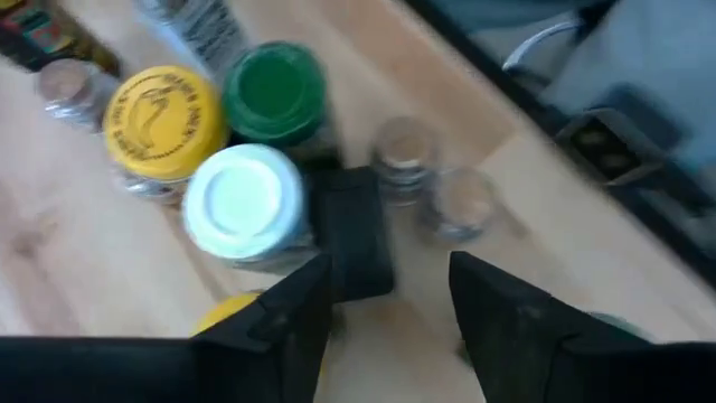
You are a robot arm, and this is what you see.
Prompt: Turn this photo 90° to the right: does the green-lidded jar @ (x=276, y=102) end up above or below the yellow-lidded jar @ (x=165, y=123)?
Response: below

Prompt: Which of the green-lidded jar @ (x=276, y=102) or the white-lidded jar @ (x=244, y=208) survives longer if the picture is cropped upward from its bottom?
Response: the green-lidded jar

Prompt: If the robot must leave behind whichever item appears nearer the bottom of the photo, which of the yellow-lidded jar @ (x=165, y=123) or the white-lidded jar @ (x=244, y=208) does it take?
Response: the yellow-lidded jar

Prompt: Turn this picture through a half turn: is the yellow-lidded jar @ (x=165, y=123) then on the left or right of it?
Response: right

